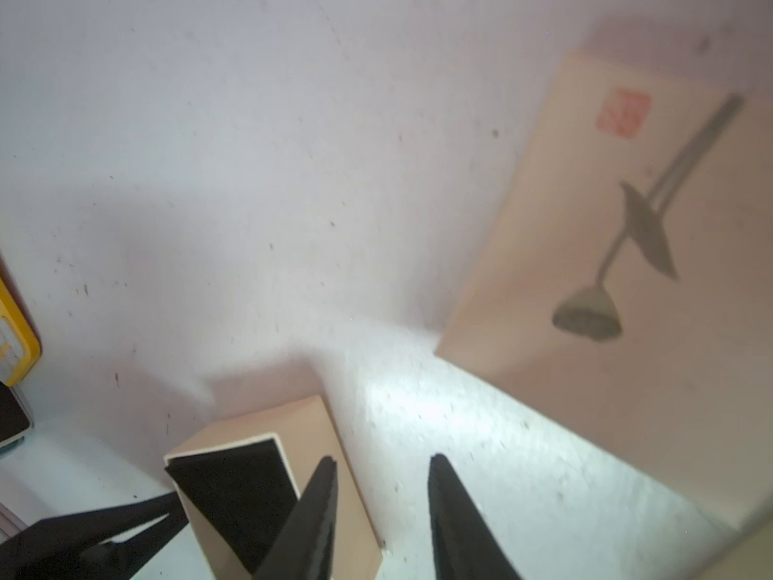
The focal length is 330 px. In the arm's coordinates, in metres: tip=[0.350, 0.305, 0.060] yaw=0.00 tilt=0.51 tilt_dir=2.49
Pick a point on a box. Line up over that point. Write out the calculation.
Box: pixel (292, 427)
Spot straight below the gripper: (432, 398)
Gap right in the picture ≈ -0.055 m
Gap up in the picture ≈ -0.013 m
Picture right, in the arm's axes = (cos(yaw), sin(yaw)) = (cos(0.00), sin(0.00)) = (1.000, 0.000)
Picture up, in the arm's axes = (-sin(yaw), cos(yaw)) = (0.000, 1.000)
Move = gap right * picture right + gap up * picture up = -0.055 * (1.000, 0.000) + (-0.013) * (0.000, 1.000) = (-0.055, -0.013) m
Goal = tip + move = (0.350, 0.305) + (-0.055, -0.013) = (0.295, 0.292) m
Length of the move = sqrt((-0.055)^2 + (-0.013)^2) = 0.057 m
Lined up before the move (within 0.02 m)? 0.057 >= 0.02, so no
